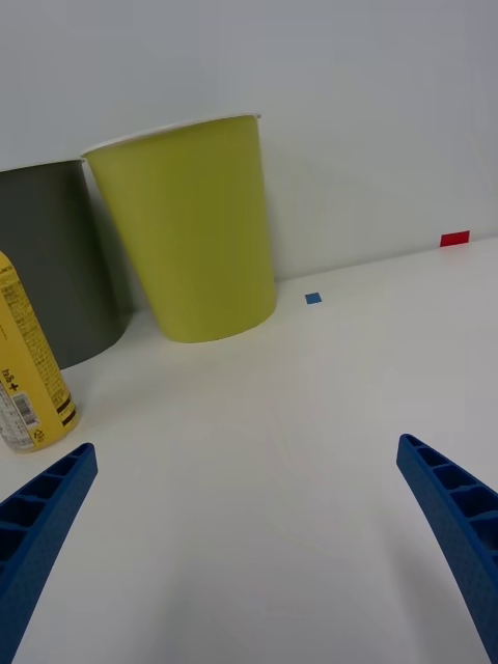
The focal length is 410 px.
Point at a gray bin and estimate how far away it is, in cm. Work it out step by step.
Location: (51, 259)
Opposite edges: (23, 168), (109, 347)
Size in the image = √((109 − 23)² + (347 − 168)²) = 199 px
True size ≈ 22.7 cm
Distance = focal length × true size / size in the image = 410 × 22.7 / 199 = 46.8 cm
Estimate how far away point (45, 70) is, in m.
0.510
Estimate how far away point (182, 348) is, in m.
0.483
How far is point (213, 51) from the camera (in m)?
0.504
